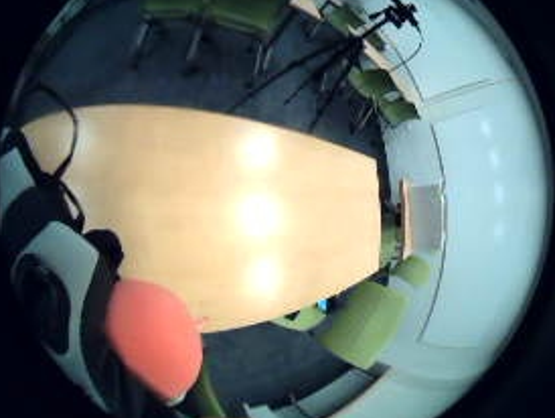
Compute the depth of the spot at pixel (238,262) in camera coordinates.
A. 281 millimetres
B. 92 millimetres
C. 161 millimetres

A

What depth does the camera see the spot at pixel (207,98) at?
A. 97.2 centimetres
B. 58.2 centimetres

A

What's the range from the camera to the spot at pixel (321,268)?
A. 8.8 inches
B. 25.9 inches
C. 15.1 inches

C

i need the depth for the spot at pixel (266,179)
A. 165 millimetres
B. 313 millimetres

B

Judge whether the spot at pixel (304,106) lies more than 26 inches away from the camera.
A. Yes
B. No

A

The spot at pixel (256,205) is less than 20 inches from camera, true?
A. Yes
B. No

A

